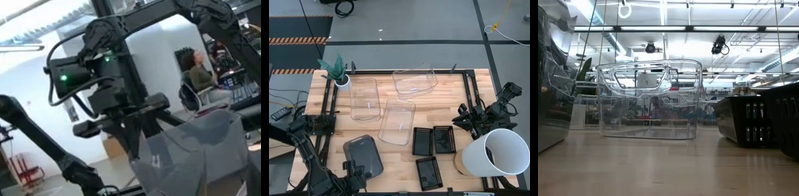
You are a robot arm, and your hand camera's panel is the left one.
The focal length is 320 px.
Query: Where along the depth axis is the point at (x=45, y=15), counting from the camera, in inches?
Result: About 210.4 inches.
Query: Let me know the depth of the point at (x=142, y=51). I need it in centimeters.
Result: Somewhere near 556.8 centimeters.
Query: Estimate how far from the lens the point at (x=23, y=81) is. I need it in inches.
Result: Estimated at 222.4 inches.
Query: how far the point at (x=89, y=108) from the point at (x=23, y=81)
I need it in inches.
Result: About 207.6 inches, straight-line.
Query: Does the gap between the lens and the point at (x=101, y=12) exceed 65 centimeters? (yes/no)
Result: yes
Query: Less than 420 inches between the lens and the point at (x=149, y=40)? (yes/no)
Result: yes
